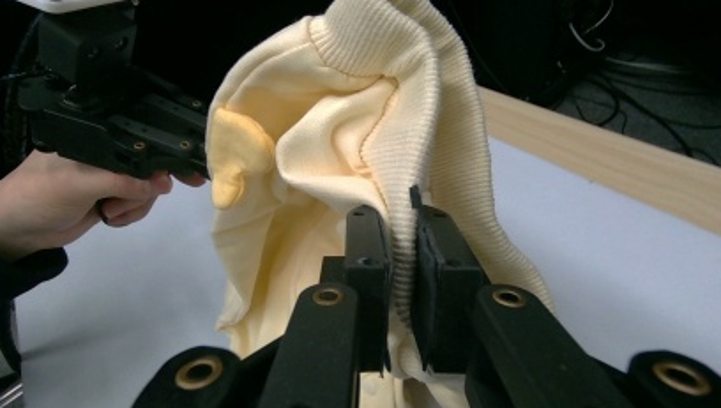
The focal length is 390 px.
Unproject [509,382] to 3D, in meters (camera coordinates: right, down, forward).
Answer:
(0.021, 0.025, 0.054)

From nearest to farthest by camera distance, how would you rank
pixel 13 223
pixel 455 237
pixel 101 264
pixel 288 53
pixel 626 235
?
1. pixel 455 237
2. pixel 288 53
3. pixel 13 223
4. pixel 626 235
5. pixel 101 264

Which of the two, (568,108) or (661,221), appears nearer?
(661,221)

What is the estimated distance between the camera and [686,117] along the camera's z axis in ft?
4.217

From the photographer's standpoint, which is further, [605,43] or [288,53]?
[605,43]

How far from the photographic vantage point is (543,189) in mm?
357

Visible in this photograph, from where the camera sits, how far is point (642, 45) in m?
1.503

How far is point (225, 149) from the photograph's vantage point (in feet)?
0.495

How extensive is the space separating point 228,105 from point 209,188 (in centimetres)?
35.6

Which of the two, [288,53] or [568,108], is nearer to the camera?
[288,53]

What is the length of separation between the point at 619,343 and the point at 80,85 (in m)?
0.359

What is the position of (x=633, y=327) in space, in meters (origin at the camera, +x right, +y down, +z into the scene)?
(0.185, 0.084, 0.260)

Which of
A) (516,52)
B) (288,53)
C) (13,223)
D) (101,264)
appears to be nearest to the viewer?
(288,53)

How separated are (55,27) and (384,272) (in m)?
0.207

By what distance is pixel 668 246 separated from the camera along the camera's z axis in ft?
0.960

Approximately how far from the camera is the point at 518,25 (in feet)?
4.313

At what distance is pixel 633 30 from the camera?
4.876ft

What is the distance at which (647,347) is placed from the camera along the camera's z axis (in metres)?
0.250

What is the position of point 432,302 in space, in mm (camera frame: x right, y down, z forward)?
(14, 20, 77)

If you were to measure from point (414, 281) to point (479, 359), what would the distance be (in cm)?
2.7

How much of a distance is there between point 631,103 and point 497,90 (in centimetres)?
46.8

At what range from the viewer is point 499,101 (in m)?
0.495

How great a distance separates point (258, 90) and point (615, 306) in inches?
10.99
